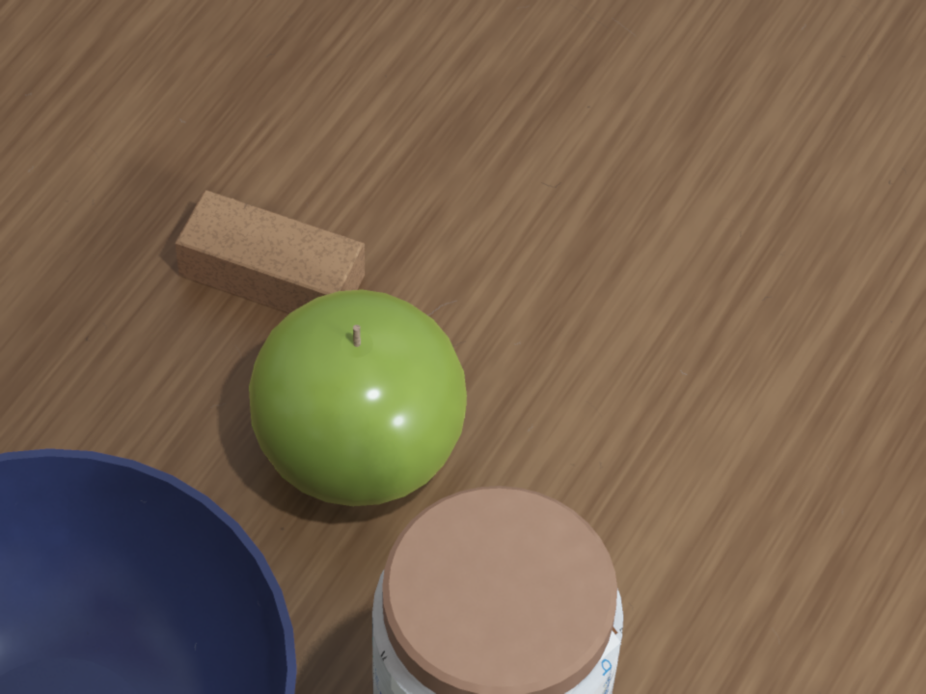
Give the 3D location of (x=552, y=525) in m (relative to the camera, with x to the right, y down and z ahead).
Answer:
(0.027, 0.055, 0.779)

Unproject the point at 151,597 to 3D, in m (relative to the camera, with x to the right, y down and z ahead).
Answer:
(-0.107, 0.086, 0.876)

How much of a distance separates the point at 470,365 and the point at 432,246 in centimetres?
5.7

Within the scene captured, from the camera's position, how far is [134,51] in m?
1.030

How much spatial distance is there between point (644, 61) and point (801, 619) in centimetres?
25.7

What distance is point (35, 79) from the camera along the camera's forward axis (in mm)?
1021

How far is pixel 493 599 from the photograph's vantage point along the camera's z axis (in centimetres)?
76.5

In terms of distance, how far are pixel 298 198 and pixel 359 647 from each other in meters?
0.196

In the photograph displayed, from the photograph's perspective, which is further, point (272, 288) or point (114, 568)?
point (272, 288)

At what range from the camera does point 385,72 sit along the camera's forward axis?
3.371 feet

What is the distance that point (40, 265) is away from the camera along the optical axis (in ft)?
3.189

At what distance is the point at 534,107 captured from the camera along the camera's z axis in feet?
3.346

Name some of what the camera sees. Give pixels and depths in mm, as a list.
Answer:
- box (265, 254): 949 mm

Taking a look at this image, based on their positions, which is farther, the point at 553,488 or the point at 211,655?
the point at 553,488

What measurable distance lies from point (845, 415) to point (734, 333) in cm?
5.4

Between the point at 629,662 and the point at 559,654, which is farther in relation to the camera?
the point at 629,662

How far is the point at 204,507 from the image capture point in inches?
33.36

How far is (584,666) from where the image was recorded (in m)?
0.757
